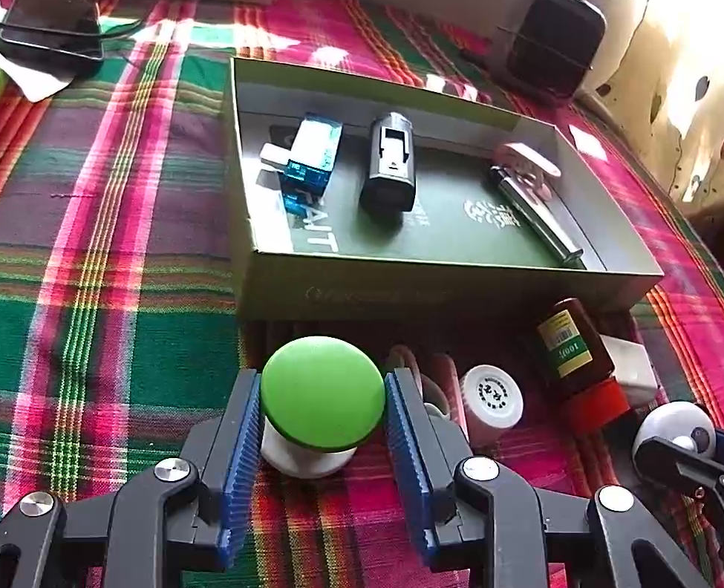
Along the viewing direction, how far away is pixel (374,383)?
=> 4.8 inches
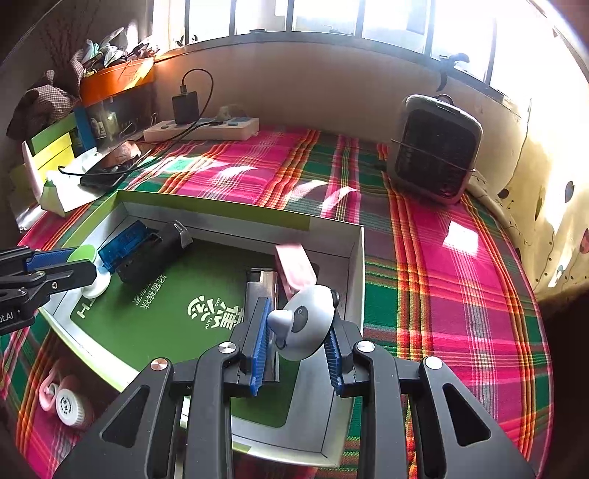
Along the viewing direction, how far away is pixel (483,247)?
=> 8.3 inches
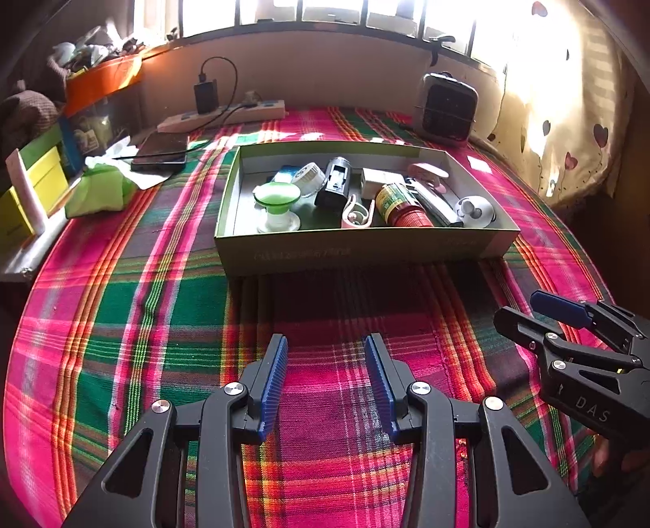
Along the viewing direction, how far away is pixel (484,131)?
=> 19.6 inches
